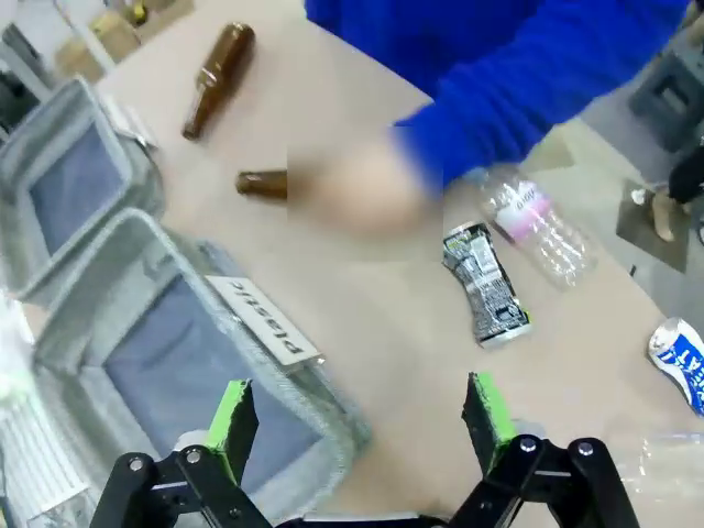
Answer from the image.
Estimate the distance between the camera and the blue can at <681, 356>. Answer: 29.7 cm.
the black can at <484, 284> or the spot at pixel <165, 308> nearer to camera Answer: The black can at <484, 284>.
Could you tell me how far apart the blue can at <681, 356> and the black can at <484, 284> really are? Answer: 23.4 cm.
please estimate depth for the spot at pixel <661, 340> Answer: 31.5 cm.
